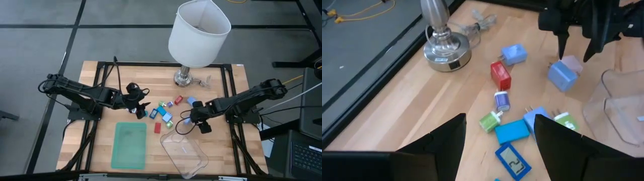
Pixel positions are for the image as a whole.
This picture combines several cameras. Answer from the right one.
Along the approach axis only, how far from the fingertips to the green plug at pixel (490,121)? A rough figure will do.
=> about 19 centimetres
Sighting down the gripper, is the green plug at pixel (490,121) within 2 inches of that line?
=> no
